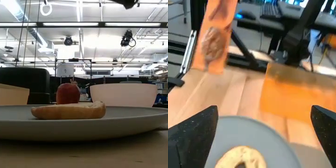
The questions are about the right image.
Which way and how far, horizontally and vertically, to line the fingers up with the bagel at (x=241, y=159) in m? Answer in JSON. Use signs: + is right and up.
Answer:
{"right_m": -0.030, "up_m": -0.173}
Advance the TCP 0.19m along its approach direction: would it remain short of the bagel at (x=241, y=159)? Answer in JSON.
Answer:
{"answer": false}
